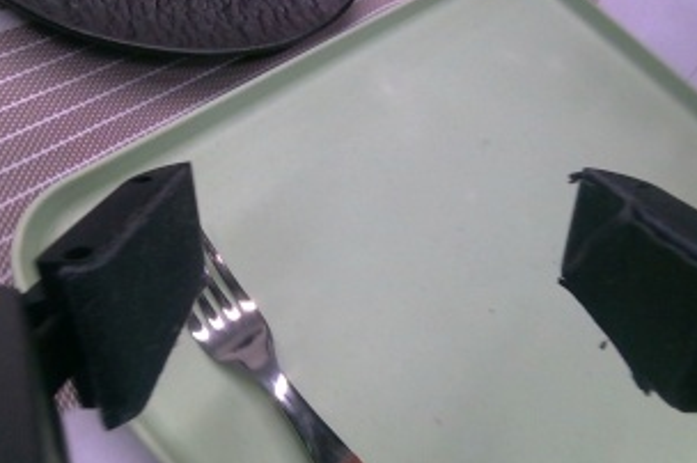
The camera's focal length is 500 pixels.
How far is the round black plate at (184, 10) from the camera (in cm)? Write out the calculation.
Physical span ~ 15.0 cm
Opposite edges: (21, 11), (345, 11)
Span in the image = 345 - 21 = 324 px
Depth = focal length * physical span / span in the image = 500 * 15.0 / 324 = 23.1 cm
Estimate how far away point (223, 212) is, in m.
0.20
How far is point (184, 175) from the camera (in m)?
0.10
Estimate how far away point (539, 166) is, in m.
0.27
